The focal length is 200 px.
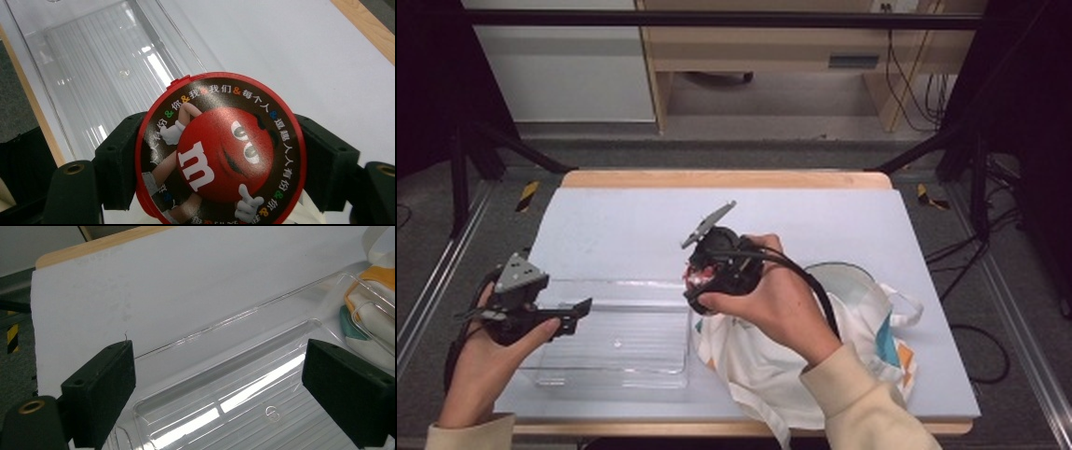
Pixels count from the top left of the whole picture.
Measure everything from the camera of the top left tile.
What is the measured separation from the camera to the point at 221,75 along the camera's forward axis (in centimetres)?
7.4

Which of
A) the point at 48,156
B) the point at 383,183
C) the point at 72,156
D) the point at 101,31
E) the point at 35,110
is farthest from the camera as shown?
the point at 48,156

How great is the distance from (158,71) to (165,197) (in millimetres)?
247

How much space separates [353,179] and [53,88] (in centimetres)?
33.4

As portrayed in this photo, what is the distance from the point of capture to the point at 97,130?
0.872 ft

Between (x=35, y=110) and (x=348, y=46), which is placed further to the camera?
(x=348, y=46)

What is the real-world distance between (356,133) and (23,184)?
52.8cm

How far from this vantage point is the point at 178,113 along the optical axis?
74 millimetres

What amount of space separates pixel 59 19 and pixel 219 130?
36.2 cm

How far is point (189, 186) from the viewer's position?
0.238 feet

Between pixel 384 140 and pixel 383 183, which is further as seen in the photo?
pixel 384 140

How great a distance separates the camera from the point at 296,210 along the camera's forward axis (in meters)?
0.24

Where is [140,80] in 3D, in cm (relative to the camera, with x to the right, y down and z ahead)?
(-8.0, -4.5, 29.2)

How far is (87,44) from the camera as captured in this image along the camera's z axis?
304 mm

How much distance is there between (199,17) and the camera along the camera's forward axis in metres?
0.33

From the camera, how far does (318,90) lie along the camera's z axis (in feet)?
1.01

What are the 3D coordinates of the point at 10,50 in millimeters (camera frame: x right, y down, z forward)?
(-280, -91, 303)
